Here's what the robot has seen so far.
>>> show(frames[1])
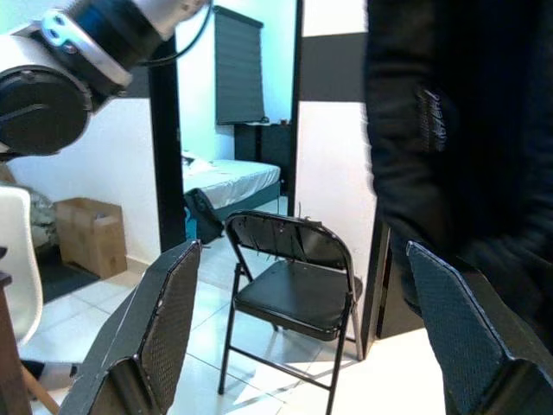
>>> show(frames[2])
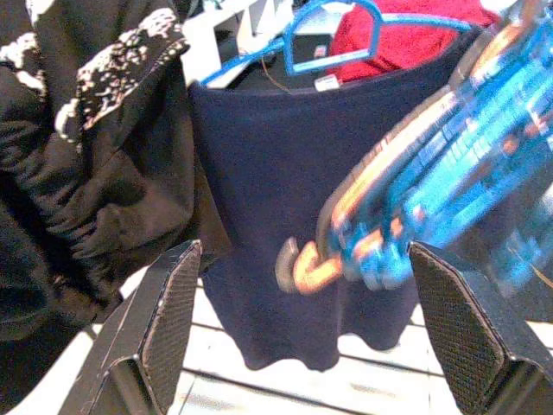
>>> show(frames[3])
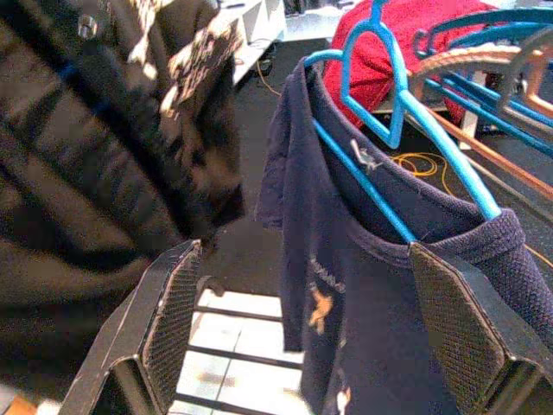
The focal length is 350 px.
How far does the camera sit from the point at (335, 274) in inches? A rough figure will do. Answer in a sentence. Seen from the camera, the point at (335, 274) lies at a depth of 12 inches.
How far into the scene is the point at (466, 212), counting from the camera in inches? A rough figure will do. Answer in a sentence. The range from the camera to the point at (466, 212) is 6 inches.
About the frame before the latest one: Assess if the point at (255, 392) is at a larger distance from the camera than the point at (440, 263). yes
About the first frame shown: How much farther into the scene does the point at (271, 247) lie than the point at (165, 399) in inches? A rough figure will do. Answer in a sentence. How much farther the point at (271, 247) is than the point at (165, 399) from the camera: 37 inches.
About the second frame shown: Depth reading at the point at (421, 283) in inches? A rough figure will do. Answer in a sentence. The range from the camera to the point at (421, 283) is 4 inches.
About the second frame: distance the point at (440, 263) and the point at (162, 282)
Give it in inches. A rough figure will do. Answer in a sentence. distance from the point at (440, 263) to the point at (162, 282) is roughly 3 inches
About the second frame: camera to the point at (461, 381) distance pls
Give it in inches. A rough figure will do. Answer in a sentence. From the lens, the point at (461, 381) is about 3 inches away.
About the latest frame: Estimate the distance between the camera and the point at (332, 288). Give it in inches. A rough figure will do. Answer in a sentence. The estimated depth of the point at (332, 288) from the camera is 13 inches.
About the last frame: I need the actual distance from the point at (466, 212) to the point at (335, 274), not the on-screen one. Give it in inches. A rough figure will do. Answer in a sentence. The distance of the point at (466, 212) from the point at (335, 274) is about 6 inches.
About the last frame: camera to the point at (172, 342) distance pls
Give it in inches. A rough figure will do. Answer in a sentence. The point at (172, 342) has a depth from the camera of 3 inches.
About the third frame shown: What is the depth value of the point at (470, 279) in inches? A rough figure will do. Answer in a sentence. The point at (470, 279) appears at a camera distance of 3 inches.
